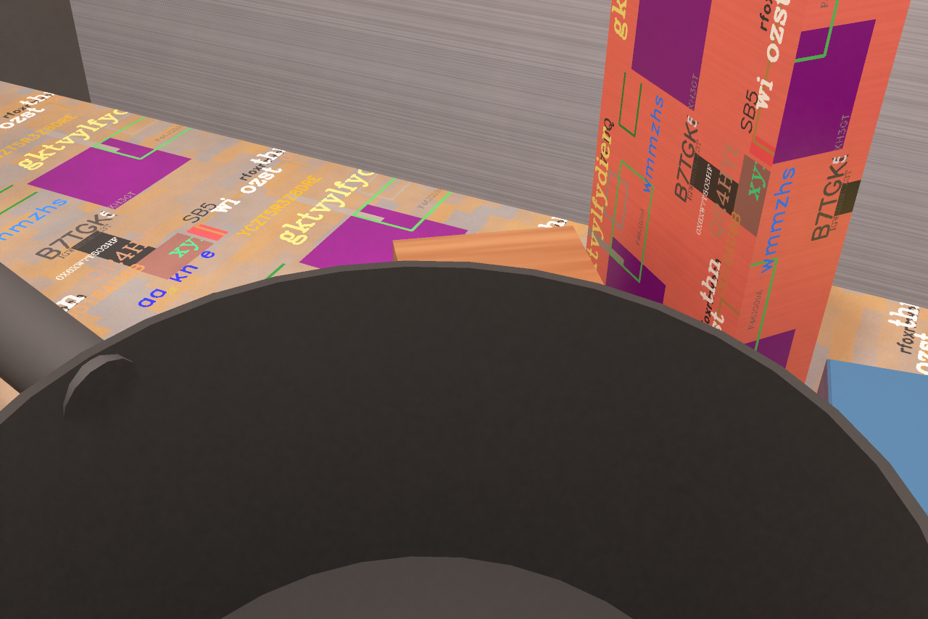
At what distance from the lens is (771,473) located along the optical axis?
246 millimetres

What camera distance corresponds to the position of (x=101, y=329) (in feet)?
1.426

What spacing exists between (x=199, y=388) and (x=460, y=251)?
0.136 meters

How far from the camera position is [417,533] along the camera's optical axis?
1.067 ft

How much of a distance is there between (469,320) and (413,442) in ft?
0.156

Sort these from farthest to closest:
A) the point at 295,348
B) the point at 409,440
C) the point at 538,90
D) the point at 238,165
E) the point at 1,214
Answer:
1. the point at 538,90
2. the point at 238,165
3. the point at 1,214
4. the point at 409,440
5. the point at 295,348

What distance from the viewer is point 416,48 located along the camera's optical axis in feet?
2.360

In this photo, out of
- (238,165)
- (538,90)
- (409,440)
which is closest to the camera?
(409,440)

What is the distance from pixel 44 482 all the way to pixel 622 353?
14.5 centimetres

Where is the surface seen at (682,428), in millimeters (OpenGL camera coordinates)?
(57, -31, -266)

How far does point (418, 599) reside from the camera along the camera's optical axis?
31.7 cm

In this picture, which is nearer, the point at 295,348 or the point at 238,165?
the point at 295,348

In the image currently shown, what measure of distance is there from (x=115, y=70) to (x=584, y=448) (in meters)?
0.698

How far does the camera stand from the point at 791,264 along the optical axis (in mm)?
325

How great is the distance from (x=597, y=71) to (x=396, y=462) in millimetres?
429

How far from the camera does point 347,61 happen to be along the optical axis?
0.750m

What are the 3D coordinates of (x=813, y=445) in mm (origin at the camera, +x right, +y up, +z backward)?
(79, -31, -231)

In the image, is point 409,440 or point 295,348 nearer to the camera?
point 295,348

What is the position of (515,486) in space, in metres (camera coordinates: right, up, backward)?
(0.016, -0.054, -0.310)

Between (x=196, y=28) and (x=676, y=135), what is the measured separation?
56.0cm

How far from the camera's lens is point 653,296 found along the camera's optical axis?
0.375 metres

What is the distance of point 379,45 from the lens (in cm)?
73.1

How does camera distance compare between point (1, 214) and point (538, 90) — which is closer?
point (1, 214)
